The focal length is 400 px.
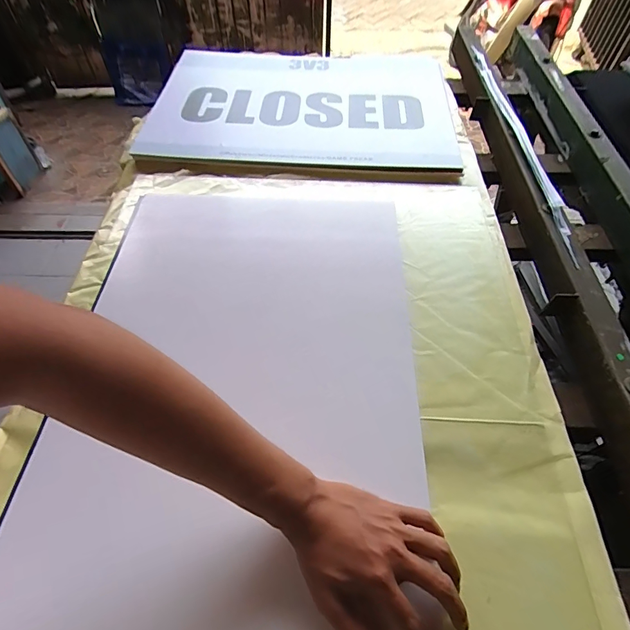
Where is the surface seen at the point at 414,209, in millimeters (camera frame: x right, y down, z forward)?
(161, -169, 636)

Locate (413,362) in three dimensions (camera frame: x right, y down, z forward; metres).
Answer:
(0.120, 0.058, 0.485)

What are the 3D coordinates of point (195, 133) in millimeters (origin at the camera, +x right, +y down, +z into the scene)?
(-221, -334, 728)

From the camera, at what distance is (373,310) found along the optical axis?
0.529m

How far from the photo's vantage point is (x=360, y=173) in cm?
69.2

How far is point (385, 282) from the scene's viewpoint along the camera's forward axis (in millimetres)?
554

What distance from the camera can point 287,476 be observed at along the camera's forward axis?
0.338 metres

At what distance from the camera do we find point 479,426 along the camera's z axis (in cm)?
44.8

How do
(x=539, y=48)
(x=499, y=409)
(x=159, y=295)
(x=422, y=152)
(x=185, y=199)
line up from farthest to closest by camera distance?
(x=539, y=48) > (x=422, y=152) > (x=185, y=199) > (x=159, y=295) > (x=499, y=409)

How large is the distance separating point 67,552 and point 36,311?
0.264 metres

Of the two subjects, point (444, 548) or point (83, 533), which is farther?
point (83, 533)

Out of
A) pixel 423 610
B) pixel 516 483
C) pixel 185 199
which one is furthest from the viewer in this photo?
pixel 185 199

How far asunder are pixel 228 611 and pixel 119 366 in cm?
24.8

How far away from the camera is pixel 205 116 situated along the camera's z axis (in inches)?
30.19

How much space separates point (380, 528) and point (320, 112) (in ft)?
2.443

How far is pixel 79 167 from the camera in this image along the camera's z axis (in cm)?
226.8

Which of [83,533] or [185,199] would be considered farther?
[185,199]

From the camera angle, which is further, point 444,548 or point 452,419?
point 452,419

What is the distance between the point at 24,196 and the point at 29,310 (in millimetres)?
2311

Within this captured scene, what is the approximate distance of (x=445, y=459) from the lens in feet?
1.403

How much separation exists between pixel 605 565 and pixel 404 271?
0.385 m

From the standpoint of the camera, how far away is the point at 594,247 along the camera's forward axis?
63.4 centimetres

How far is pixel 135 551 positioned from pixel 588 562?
42.4 centimetres
